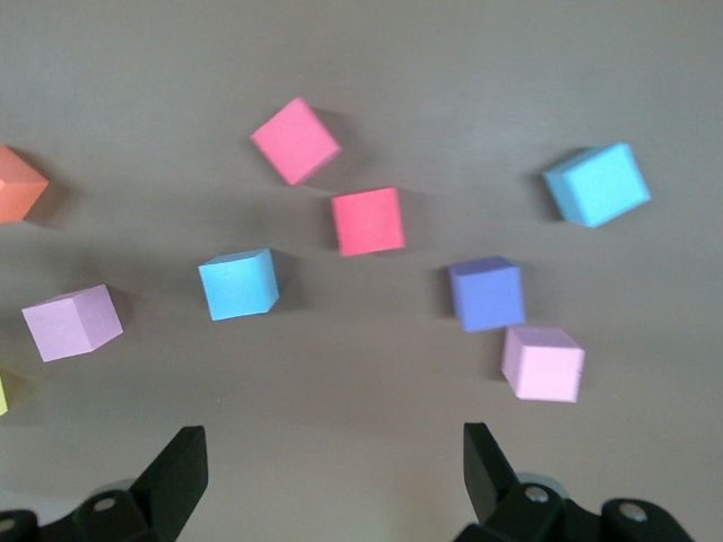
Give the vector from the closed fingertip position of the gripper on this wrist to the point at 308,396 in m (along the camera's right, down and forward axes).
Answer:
(-0.058, 0.094, 0.376)

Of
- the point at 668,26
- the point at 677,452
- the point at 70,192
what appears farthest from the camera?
the point at 677,452

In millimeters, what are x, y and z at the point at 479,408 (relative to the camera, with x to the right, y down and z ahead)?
(141, 166, 534)

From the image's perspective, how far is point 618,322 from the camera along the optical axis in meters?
0.501

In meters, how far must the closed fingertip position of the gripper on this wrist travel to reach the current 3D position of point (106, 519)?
0.082

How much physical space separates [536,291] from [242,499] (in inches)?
18.24

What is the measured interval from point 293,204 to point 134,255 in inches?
7.69

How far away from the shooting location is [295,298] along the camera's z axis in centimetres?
51.1

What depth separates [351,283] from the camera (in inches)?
19.87

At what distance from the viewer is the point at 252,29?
1.459 feet

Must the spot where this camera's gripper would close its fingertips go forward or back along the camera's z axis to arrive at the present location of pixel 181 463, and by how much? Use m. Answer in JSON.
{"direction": "back", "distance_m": 0.036}

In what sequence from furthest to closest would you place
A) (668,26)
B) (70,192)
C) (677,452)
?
(677,452), (70,192), (668,26)

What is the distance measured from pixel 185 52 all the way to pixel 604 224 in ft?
1.589

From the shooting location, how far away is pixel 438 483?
1.840 ft

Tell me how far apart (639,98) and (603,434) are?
389 mm

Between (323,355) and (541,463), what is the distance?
30.8 cm

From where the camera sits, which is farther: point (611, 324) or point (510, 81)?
point (611, 324)

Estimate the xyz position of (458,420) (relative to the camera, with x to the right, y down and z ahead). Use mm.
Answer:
(116, 183, 539)

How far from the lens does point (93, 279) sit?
0.512 m

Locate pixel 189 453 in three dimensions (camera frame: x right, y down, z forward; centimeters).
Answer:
(-5.4, 5.6, 13.4)

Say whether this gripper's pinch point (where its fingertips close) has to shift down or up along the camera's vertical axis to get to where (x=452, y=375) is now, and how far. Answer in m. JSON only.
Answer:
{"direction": "down", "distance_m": 0.064}

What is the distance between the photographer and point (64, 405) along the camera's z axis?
0.554 m

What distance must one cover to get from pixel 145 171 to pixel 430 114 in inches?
12.53

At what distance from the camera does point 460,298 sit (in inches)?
17.72

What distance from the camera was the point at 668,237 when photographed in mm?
476

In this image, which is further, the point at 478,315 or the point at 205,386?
the point at 205,386
